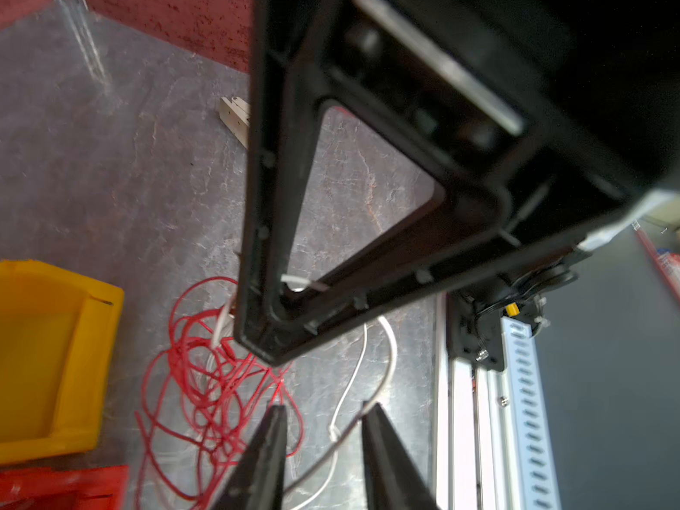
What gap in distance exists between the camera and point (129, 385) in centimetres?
25.2

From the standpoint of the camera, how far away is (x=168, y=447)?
0.785 feet

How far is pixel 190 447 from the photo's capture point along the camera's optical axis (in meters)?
0.244

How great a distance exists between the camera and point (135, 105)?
0.405 meters

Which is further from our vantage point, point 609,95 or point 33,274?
point 33,274

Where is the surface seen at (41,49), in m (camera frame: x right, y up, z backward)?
(-0.443, 0.286, -0.406)

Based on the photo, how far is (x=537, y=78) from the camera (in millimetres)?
38

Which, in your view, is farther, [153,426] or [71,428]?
[153,426]

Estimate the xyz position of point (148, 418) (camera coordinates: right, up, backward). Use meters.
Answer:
(-0.166, -0.132, -0.245)

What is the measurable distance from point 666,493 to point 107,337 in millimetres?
596

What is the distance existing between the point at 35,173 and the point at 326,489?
44.6 centimetres

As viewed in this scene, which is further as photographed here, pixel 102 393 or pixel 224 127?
pixel 224 127

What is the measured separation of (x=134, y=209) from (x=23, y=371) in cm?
17.6

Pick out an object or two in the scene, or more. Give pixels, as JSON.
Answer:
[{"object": "red cables", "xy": [210, 376]}]

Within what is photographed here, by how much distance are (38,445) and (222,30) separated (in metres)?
0.596

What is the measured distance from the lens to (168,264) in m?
0.312

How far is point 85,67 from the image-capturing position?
41.3 cm

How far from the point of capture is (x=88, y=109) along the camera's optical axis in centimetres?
37.9
